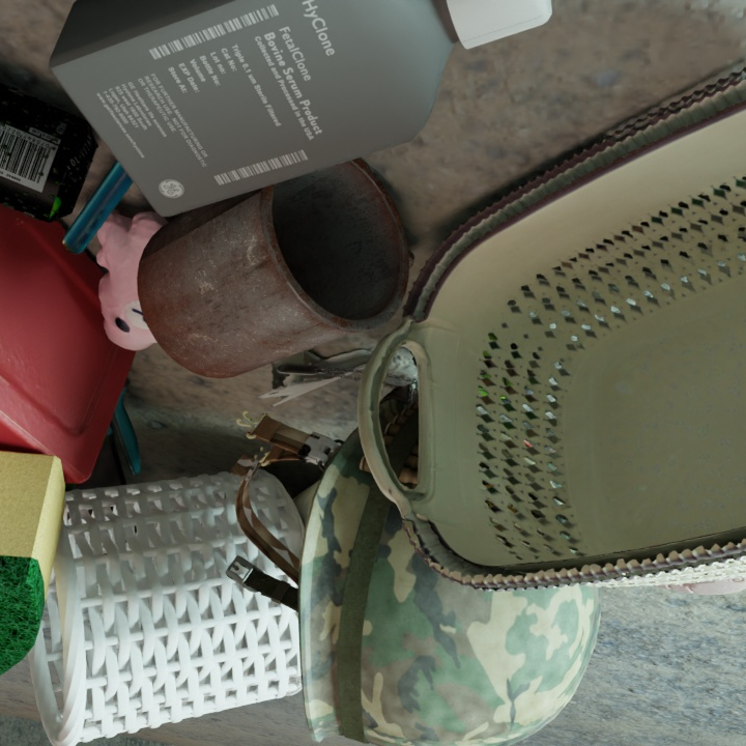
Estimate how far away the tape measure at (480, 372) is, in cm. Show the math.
Opposite edges: (416, 363), (541, 377)
True size ≈ 7.1 cm
Size in pixels = √((541 - 416)² + (377 - 363)²) = 126 px
Focal length ≈ 950 px
Depth = focal length · true size / size in pixels = 950 · 7.1 / 126 = 53.5 cm
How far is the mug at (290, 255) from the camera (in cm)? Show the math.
Opposite edges: (143, 314), (405, 234)
True size ≈ 13.6 cm
Size in pixels = √((405 - 143)² + (314 - 234)²) = 274 px
Depth = focal length · true size / size in pixels = 950 · 13.6 / 274 = 47.2 cm
